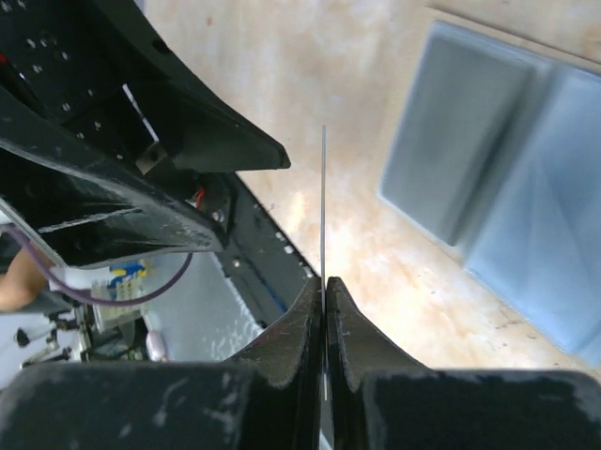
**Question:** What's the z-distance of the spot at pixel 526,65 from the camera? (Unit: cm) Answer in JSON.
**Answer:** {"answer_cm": 15.3}

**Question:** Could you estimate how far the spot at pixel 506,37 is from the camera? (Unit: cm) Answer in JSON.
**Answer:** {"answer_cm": 16.2}

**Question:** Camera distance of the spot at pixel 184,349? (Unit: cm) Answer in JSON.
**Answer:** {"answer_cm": 69.2}

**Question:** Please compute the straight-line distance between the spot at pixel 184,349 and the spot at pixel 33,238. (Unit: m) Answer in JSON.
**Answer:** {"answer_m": 0.554}

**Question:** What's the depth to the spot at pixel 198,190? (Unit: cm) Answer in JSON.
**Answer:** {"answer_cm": 48.2}

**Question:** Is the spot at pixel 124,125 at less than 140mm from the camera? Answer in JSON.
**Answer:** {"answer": false}

